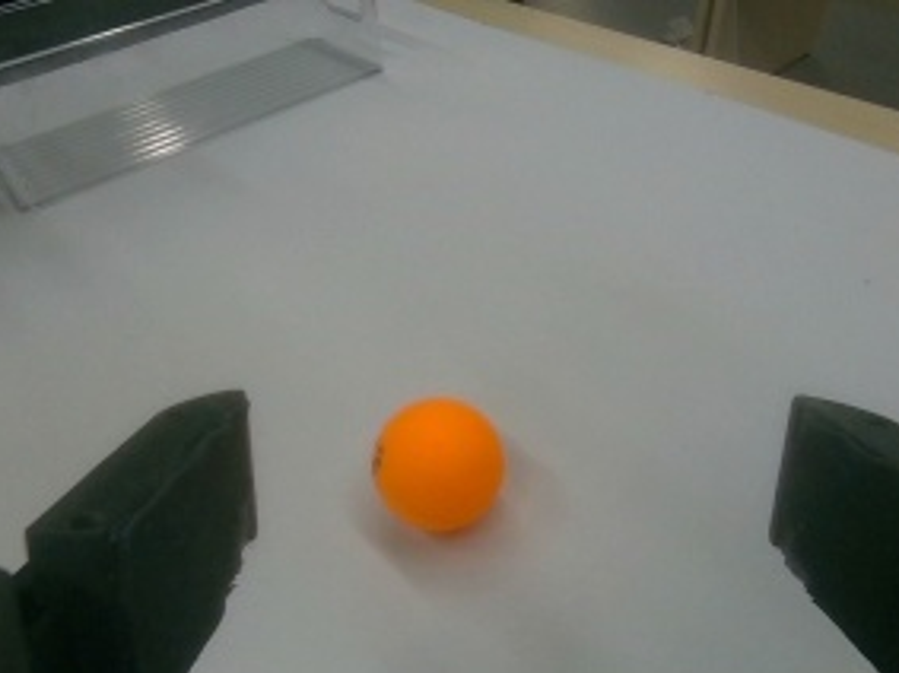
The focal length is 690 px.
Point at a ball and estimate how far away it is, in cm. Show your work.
Location: (439, 465)
Endpoints: (439, 398), (439, 538)
Size in the image = 538 - 398 = 140 px
Physical size ~ 4.2 cm
Distance = focal length * physical size / size in the image = 690 * 4.2 / 140 = 20.7 cm
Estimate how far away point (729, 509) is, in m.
0.223
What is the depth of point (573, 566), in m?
0.212
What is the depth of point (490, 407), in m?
0.259
